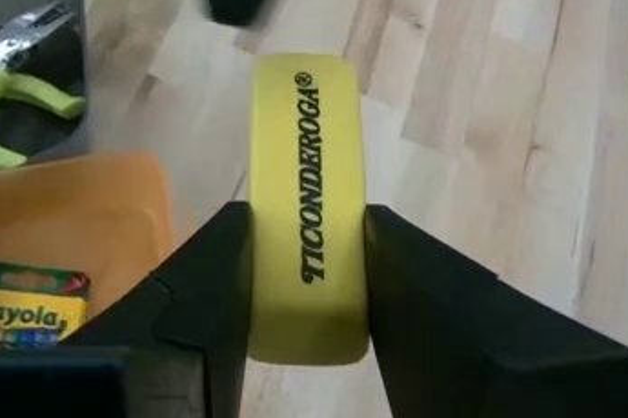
the yellow Ticonderoga block at column 308, row 313 actual length: 0.06 m.
grip width for the yellow Ticonderoga block at column 308, row 313: 0.02 m.
the yellow Ticonderoga block at column 308, row 313 observed depth: 0.09 m.
